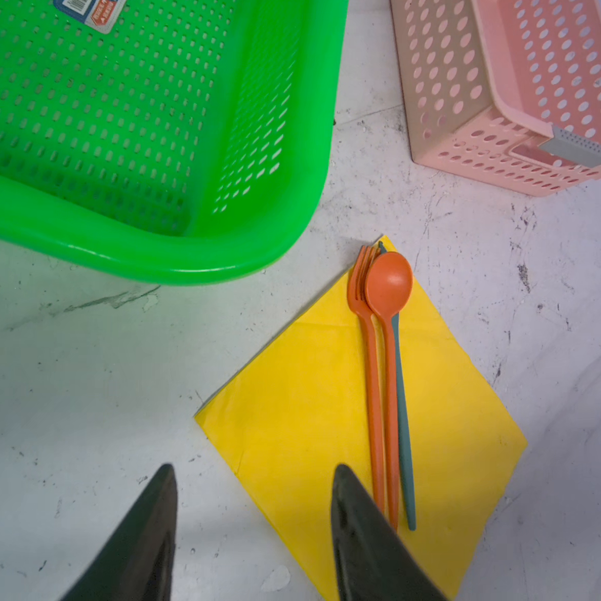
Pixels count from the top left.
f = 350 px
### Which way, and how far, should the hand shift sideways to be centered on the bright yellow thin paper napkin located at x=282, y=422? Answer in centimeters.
1.7 right

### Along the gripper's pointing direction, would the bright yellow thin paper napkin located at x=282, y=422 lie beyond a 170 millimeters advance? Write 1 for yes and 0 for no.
0

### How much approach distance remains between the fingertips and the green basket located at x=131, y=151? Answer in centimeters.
16.7

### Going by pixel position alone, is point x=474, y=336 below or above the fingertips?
above

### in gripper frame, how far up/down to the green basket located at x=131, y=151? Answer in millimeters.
63 up

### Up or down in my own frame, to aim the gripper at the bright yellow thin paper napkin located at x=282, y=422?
down

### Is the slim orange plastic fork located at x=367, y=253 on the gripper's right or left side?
right

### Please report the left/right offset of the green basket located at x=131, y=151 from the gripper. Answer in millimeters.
75 left

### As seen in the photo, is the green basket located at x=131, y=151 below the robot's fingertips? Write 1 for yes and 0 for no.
0

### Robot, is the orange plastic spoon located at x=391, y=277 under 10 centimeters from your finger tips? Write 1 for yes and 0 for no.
0

